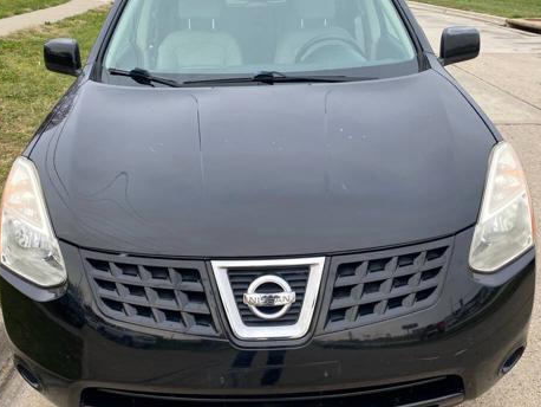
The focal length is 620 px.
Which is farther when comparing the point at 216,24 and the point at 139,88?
the point at 216,24

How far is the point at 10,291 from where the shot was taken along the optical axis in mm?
1949

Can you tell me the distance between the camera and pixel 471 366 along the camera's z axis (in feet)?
6.13

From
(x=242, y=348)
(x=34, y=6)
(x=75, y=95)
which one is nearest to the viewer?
(x=242, y=348)

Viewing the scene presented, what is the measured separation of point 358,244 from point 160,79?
144cm

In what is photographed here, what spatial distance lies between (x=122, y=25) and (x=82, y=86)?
59cm

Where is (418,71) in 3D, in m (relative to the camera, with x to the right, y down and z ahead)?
(0.68, -0.60, 2.83)

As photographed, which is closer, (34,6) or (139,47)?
(139,47)

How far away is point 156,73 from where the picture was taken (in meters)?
2.87

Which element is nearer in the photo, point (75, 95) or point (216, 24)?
point (75, 95)

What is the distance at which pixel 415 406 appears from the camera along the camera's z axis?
1.86 metres

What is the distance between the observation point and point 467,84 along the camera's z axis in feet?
27.0

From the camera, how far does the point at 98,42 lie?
10.1 feet

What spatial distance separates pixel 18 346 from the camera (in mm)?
1974

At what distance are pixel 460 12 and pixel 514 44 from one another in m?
6.20

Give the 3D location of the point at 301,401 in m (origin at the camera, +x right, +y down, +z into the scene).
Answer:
(0.09, 0.58, 1.82)

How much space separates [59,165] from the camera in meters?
2.14

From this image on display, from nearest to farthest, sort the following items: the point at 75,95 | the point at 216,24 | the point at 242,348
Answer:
1. the point at 242,348
2. the point at 75,95
3. the point at 216,24

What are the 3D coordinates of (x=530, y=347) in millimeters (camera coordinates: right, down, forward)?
(1180, 651, 2803)

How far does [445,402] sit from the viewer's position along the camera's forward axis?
1889mm

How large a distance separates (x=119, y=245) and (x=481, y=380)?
1.18 metres

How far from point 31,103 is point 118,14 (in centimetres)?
353

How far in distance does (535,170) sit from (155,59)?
3332mm
